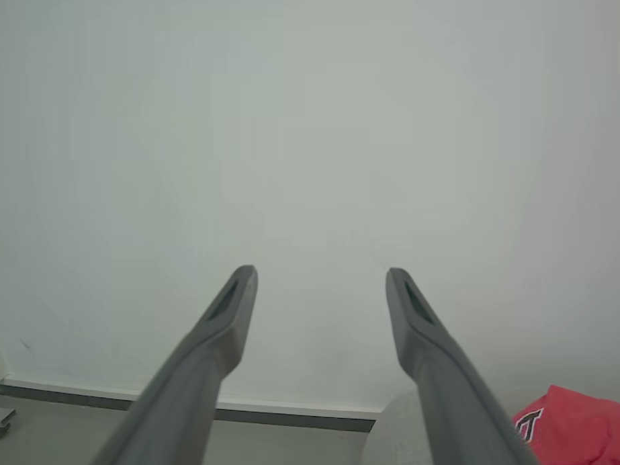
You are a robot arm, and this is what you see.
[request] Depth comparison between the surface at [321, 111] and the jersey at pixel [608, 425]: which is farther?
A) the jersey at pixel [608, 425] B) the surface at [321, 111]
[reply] B) the surface at [321, 111]
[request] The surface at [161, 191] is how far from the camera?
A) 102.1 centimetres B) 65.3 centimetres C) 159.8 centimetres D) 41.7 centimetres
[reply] B) 65.3 centimetres
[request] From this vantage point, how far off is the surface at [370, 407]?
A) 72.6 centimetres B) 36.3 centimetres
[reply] A) 72.6 centimetres
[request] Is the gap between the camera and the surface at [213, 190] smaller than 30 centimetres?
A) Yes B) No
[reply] B) No
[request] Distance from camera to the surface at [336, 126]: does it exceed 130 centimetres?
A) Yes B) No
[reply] B) No
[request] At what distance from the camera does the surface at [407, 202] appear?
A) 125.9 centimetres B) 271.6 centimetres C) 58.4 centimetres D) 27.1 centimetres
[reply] C) 58.4 centimetres
